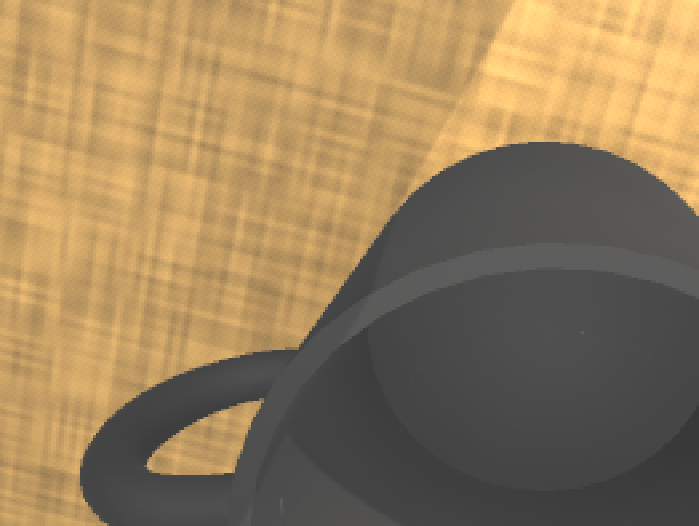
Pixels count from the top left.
Assess if the spot at pixel (20, 484) is at a larger distance from the camera than the spot at pixel (196, 377). Return a boolean.
true
What's the depth of the mug at (529, 495) in this frame? No need to be exact. Answer in a sentence.
I'd estimate 202 mm.
Estimate the distance between the camera and the spot at pixel (484, 468). No need to be exact. Tell me briefly.
205 mm or so.
